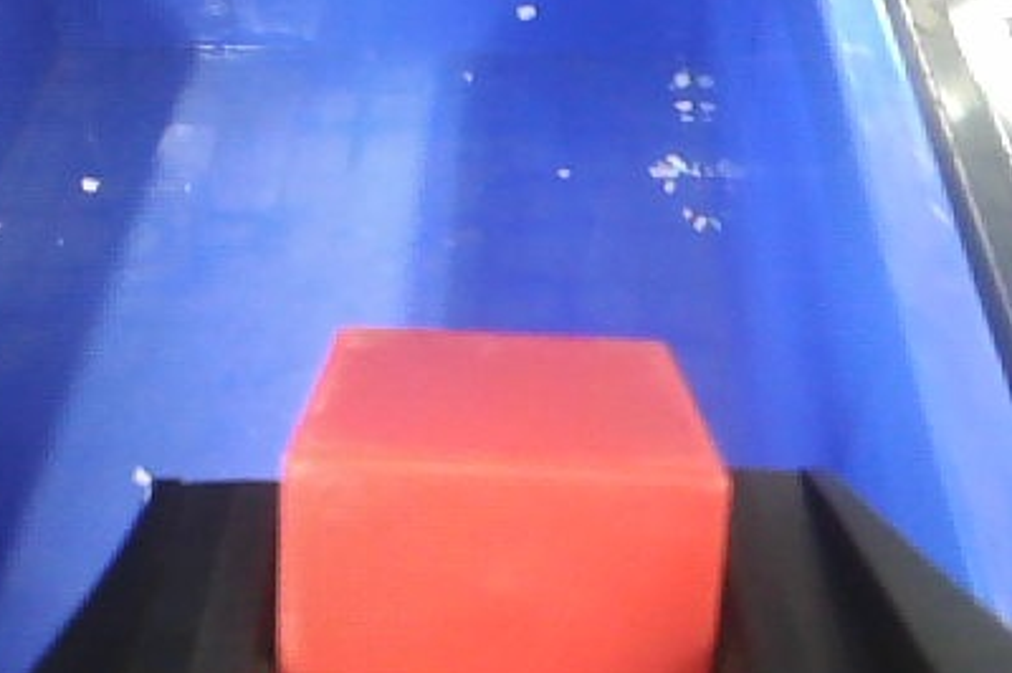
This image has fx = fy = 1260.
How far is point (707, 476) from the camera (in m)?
0.097
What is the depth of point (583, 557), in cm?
9.7
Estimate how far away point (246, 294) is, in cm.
49.6
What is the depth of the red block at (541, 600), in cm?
9.7
